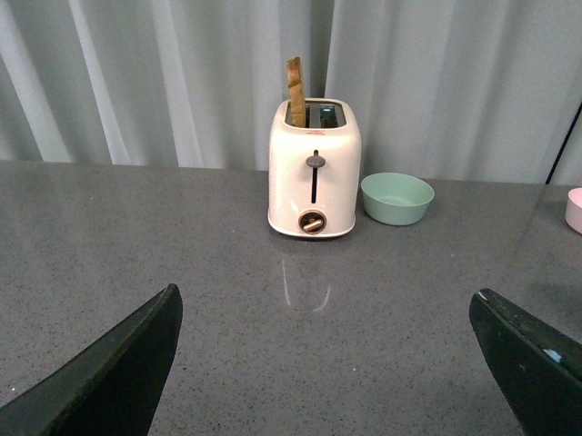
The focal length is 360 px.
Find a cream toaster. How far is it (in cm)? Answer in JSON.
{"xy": [314, 159], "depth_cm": 46.4}
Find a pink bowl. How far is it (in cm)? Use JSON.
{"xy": [575, 195], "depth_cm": 61.1}
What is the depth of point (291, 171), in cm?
49.0
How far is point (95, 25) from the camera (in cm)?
63.2
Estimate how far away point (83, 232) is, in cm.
57.5
